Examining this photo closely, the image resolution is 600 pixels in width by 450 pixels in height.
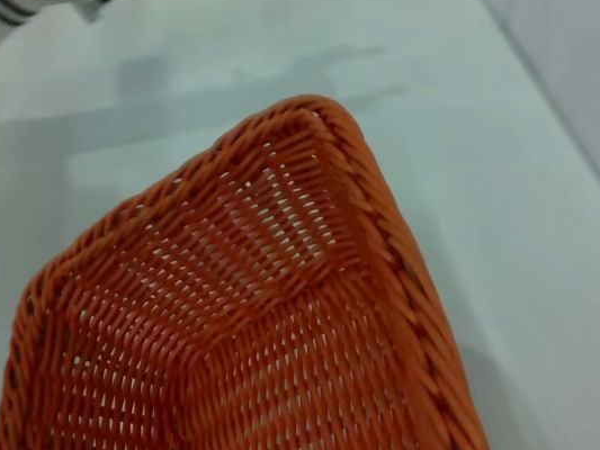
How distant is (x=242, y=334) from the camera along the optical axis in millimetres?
475

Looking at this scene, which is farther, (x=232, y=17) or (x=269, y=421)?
(x=232, y=17)

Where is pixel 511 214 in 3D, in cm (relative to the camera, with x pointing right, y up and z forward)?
(16.1, 0.8, 52.1)

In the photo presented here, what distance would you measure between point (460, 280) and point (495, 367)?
0.071 metres

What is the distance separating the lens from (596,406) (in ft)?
1.371

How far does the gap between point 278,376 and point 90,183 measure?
0.883 ft

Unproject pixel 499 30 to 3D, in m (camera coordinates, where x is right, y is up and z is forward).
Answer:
(0.192, 0.187, 0.662)

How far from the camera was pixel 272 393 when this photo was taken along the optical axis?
17.05 inches

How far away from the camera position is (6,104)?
0.687 metres

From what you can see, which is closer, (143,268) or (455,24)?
(143,268)

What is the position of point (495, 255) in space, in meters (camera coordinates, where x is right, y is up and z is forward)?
(0.143, -0.023, 0.498)

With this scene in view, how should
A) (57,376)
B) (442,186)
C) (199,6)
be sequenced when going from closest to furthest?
(57,376)
(442,186)
(199,6)

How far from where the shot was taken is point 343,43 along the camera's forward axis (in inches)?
26.97

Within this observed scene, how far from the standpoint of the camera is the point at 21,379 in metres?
0.364

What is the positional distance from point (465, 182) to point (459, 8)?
9.59 inches

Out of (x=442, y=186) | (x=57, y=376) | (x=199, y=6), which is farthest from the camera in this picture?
(x=199, y=6)

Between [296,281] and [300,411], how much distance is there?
91 mm

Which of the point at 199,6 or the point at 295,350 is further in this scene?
the point at 199,6

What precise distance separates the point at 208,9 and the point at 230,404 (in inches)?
18.70

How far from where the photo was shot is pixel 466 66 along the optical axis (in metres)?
0.640

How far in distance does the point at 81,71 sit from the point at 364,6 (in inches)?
11.89

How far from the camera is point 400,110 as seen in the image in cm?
61.2

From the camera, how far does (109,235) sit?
1.335ft
